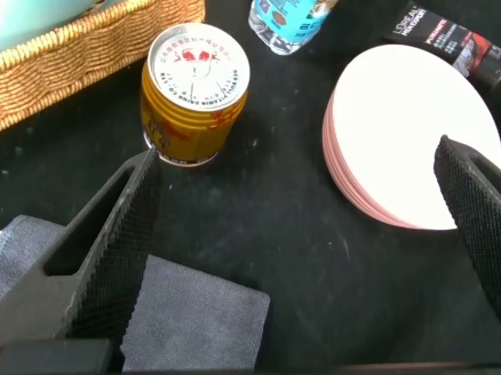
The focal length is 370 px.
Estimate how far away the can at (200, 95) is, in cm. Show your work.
Actual span ≈ 6.1 cm
Endpoints: (142, 87), (245, 102)
Span in the image = √((245 - 142)² + (102 - 87)²) = 104 px
Depth = focal length × actual span / span in the image = 370 × 6.1 / 104 = 21.7 cm
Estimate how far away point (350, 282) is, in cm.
29.3
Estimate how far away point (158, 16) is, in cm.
27.1
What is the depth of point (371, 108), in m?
0.28
